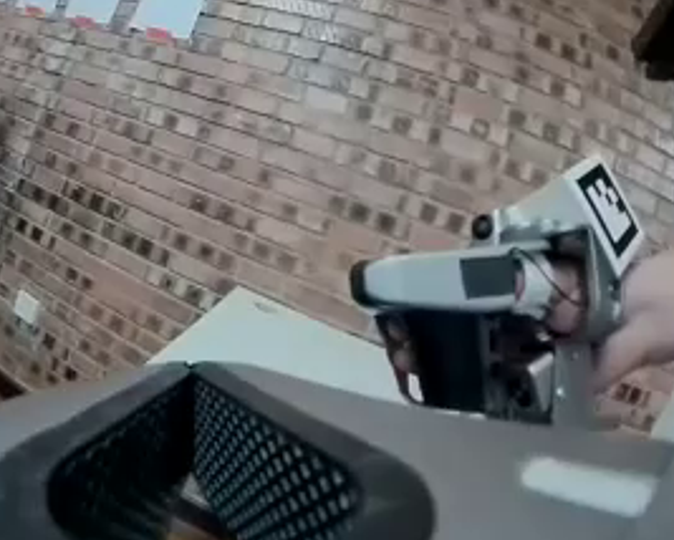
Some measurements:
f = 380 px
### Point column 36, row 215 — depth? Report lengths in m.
0.937 metres

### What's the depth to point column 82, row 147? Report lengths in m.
0.922 metres

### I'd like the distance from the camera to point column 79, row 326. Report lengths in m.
0.990 metres

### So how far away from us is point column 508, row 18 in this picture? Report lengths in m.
0.961 metres

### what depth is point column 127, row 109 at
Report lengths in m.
0.918 metres

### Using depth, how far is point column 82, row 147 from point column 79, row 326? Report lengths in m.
0.565 metres

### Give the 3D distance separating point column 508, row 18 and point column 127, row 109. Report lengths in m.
1.129 metres

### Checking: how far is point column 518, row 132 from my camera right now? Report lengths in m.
0.998 metres

